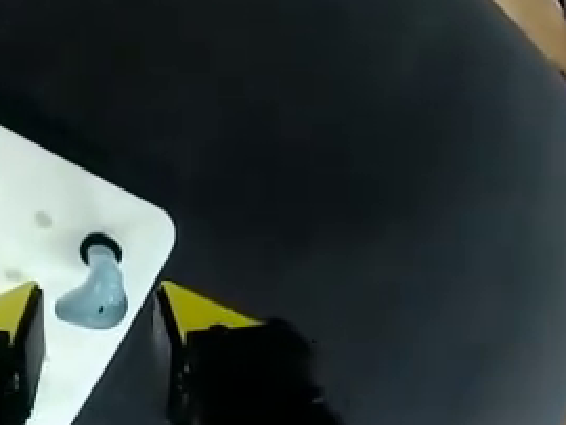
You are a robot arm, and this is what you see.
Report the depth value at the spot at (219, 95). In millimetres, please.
148 millimetres.

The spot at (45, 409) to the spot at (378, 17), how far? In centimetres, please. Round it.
20 centimetres.

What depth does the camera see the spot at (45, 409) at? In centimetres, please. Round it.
12 centimetres.

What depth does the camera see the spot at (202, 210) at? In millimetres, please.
146 millimetres.

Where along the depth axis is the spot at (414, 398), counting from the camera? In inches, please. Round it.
7 inches.

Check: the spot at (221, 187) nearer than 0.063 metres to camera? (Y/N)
N.

